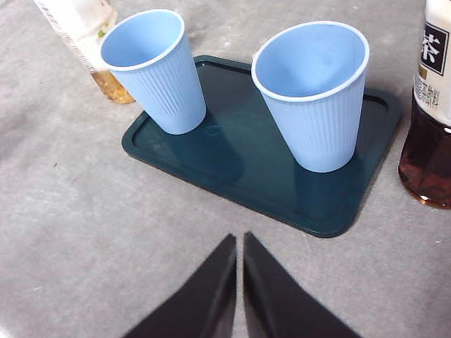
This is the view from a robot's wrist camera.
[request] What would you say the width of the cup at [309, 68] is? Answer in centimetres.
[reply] 7.7 cm
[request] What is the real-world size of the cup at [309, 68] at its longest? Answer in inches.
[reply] 4.5 in
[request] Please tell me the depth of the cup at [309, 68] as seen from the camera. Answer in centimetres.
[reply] 31.7 cm
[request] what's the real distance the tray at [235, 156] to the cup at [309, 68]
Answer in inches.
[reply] 4.4 in
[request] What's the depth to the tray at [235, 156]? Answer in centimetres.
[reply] 36.9 cm
